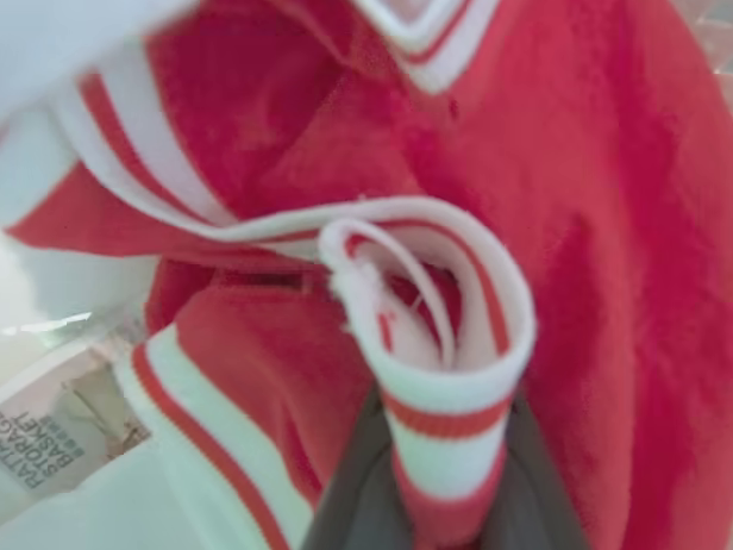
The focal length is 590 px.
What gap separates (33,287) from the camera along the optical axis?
140 mm

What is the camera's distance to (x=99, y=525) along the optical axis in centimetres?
15.4

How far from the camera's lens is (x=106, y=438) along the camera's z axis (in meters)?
0.15

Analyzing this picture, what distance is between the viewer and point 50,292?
0.14 m

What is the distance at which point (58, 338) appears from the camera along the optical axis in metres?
0.14

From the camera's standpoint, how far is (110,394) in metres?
0.15

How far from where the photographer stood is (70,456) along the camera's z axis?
15.0 cm

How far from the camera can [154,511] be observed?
15.6 cm

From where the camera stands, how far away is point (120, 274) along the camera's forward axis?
0.14 meters
